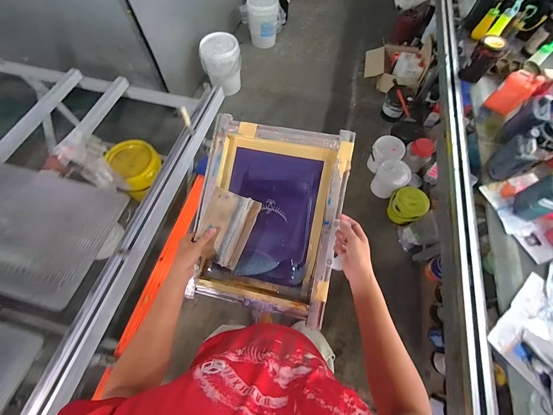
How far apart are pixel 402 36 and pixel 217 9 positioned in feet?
5.551

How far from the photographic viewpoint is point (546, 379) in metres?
0.607

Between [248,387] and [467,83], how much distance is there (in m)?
1.451

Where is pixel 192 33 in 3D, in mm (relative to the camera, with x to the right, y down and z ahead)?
(-644, -1334, 1835)

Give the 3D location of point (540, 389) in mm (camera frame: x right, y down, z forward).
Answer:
(669, 462, 606)

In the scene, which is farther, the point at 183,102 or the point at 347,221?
the point at 183,102

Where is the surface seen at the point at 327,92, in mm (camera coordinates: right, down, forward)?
(460, -1035, 2152)

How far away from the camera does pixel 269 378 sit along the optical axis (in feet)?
0.995

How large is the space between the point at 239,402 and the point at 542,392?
0.833m

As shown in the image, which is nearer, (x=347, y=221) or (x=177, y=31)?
(x=347, y=221)

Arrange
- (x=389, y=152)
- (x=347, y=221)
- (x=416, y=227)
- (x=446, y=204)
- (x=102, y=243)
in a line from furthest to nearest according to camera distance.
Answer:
(x=389, y=152)
(x=416, y=227)
(x=446, y=204)
(x=102, y=243)
(x=347, y=221)

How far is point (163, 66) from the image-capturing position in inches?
66.17

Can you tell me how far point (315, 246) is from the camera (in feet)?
2.048

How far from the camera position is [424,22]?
2.112 meters

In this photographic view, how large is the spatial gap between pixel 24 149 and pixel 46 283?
1.176 meters

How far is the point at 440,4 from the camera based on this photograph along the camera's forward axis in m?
1.351

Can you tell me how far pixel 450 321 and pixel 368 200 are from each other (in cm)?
111.4

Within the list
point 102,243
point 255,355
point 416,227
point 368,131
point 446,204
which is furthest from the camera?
point 368,131

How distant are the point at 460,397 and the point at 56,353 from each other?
103.3 centimetres

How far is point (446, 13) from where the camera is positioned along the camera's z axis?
50.59 inches

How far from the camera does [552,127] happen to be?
0.780 metres

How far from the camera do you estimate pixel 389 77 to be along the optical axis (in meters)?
2.025

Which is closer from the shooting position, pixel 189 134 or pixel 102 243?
pixel 102 243
